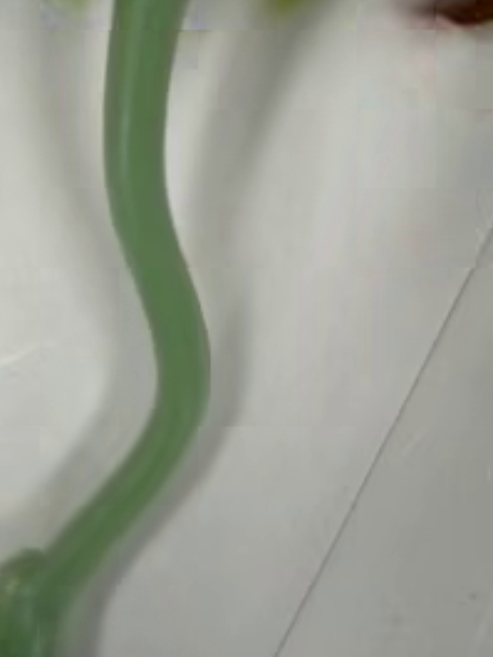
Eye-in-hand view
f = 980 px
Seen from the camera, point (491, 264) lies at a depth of 85 mm.
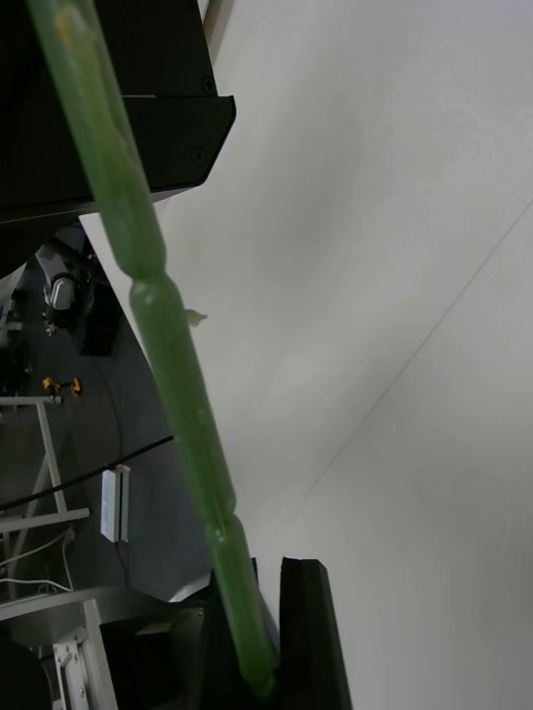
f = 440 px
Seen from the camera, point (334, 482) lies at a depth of 318 mm.
